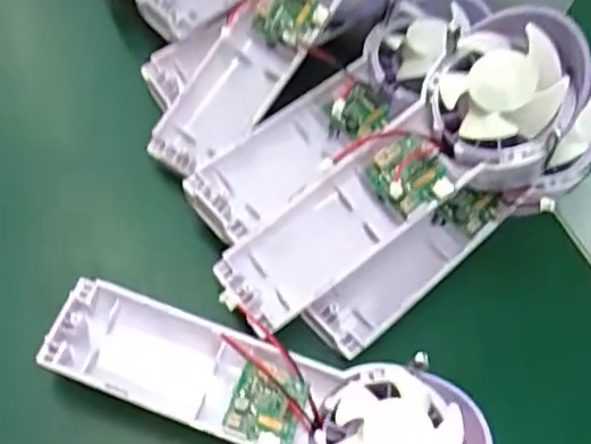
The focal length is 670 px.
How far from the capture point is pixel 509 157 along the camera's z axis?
289 millimetres

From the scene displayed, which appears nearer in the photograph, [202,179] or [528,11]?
[528,11]

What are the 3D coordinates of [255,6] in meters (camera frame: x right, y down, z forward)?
(-0.020, -0.107, 0.342)

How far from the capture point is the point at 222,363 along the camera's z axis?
27.7cm

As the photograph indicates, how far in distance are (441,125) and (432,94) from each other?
0.046 feet

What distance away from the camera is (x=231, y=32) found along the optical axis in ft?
1.123

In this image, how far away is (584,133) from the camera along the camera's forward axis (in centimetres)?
32.5

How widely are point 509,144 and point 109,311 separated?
18.3cm

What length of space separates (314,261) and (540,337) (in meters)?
0.122

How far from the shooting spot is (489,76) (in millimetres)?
287

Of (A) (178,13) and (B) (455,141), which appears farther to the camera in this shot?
(A) (178,13)

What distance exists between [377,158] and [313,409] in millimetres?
111

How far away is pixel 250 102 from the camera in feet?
1.101

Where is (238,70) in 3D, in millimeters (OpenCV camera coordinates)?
(-30, -77, 349)

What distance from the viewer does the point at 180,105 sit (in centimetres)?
34.2

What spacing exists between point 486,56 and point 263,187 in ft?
0.402

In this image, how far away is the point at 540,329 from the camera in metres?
0.336

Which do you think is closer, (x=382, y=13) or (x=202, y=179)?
(x=202, y=179)

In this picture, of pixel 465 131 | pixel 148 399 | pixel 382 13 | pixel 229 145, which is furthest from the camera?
pixel 382 13

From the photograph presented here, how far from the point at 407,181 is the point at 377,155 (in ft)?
0.058

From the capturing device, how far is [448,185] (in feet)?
0.949

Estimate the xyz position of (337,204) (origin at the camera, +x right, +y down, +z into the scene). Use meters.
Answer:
(0.019, -0.008, 0.311)

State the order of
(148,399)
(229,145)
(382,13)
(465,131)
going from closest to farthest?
(148,399) → (465,131) → (229,145) → (382,13)
